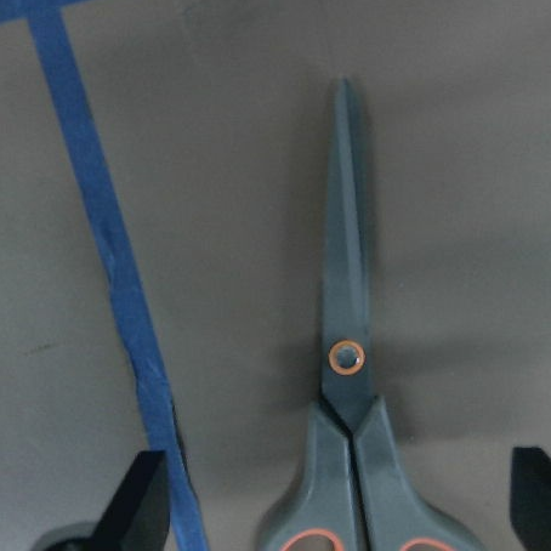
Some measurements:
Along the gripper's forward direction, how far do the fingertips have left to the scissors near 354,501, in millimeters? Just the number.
14
